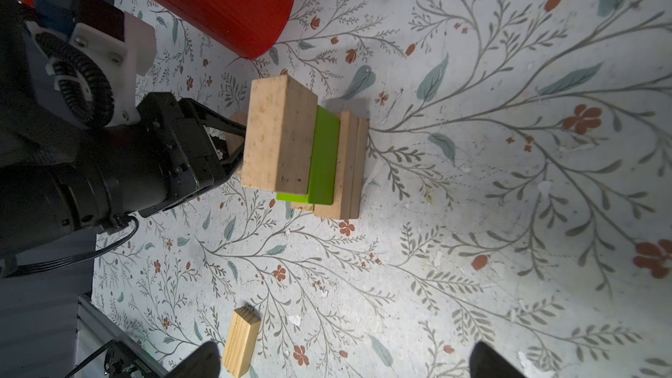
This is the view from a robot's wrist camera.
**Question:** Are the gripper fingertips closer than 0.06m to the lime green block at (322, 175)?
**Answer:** Nope

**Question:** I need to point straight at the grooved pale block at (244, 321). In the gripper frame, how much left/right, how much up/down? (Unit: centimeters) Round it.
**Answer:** Left 10cm, down 12cm

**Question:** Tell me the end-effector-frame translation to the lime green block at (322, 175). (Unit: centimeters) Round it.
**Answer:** Left 1cm, up 3cm, forward 10cm

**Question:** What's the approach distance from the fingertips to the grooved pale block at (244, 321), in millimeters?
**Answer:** About 122mm

